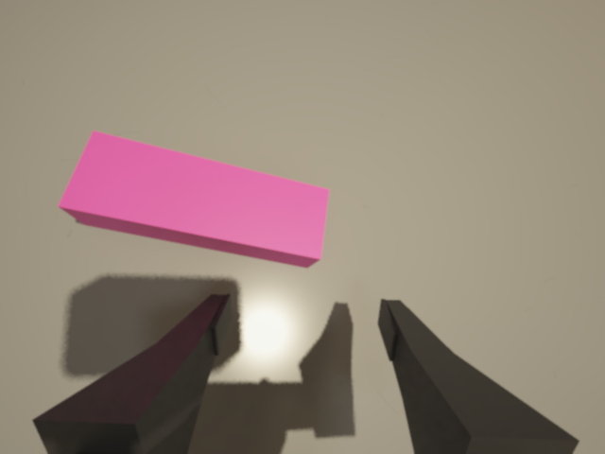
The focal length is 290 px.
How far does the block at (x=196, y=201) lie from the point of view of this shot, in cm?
It's 13.0 centimetres away.
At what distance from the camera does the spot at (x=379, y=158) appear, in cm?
Roughly 19.4 centimetres from the viewpoint.
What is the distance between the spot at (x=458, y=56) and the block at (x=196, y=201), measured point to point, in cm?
Around 25.4 centimetres.
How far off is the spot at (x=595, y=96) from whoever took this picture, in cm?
That's 28.1 centimetres.
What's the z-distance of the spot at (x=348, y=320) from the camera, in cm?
Maybe 15.6 centimetres.
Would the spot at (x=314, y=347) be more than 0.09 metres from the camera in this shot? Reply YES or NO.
YES
